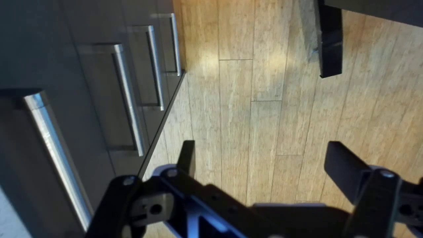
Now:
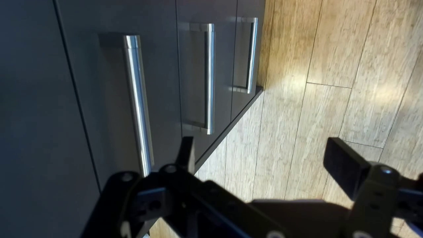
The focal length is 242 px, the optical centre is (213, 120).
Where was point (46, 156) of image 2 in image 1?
[80, 134]
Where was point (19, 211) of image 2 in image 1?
[75, 172]
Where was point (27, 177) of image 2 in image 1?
[75, 148]
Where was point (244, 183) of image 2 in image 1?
hidden
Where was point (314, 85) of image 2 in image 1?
[225, 61]
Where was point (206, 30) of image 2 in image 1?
[147, 32]
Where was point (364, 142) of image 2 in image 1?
[268, 99]
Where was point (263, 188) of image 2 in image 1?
[202, 156]
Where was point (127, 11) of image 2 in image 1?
[100, 27]
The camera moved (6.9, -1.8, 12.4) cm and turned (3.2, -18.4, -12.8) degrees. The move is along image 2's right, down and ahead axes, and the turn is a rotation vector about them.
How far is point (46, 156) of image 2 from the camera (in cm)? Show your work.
In image 1: (80, 134)
Lens distortion: small
Without the rotation = (80, 134) rotated by (-3.2, 18.4, 12.8) degrees = (167, 127)
Parallax in x = 167 - 46 = 121 px
Pixels from centre = 167 - 213 = -46 px
Depth = (focal length · move right - pixels from centre · move ahead) / parallax = (242 · 6.9 - (-46) · 12.4) / 121 = (1669.8 - (-570.4)) / 121 = 2240.2 / 121 = 18.5 cm
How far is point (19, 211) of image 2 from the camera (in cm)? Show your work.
In image 1: (75, 172)
Lens distortion: small
Without the rotation = (75, 172) rotated by (-3.2, 18.4, 12.8) degrees = (155, 159)
Parallax in x = 155 - 19 = 136 px
Pixels from centre = 155 - 213 = -58 px
Depth = (focal length · move right - pixels from centre · move ahead) / parallax = (242 · 6.9 - (-58) · 12.4) / 136 = (1669.8 - (-719.2)) / 136 = 2389 / 136 = 17.6 cm
